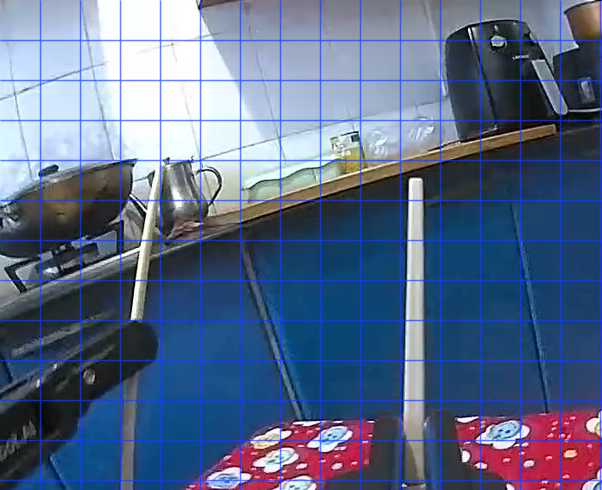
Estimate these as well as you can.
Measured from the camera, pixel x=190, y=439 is 72.4 cm away.
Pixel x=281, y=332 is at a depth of 76.4 cm.
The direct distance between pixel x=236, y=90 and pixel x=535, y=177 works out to 72.8 cm.
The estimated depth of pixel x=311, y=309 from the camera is 77.8 cm.
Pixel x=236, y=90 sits 125.1 cm from the camera.
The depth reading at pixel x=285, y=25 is 128.0 cm.
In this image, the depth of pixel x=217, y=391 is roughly 73.6 cm.
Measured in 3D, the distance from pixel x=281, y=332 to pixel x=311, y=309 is 5.6 cm.
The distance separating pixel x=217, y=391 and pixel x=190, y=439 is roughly 8.3 cm.
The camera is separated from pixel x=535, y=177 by 90.9 cm.
